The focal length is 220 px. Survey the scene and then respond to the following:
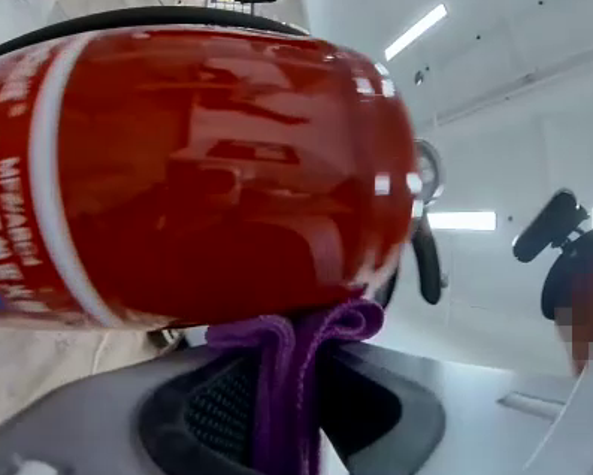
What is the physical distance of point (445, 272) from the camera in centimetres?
270.4

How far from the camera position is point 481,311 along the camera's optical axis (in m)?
2.209

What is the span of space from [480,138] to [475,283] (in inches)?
70.14

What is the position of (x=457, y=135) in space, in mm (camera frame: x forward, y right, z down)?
(2553, 2205, -1353)

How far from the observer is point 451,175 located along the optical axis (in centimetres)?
274.8

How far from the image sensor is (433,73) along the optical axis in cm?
268.5

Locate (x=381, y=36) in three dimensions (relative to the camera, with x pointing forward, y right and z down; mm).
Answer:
(3127, 1611, -3616)

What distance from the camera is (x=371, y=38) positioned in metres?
3.425

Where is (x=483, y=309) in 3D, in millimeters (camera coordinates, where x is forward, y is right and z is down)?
(2192, 2175, 861)

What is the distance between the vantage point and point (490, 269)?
2139mm

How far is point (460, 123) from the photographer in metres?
2.471

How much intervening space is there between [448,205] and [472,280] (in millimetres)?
1067

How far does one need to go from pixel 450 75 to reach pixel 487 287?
2.873 metres

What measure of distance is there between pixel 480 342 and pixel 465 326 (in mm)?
312

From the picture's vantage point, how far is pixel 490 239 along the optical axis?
2.149m

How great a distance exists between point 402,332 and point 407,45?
3793 millimetres

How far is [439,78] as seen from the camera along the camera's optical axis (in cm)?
261.2
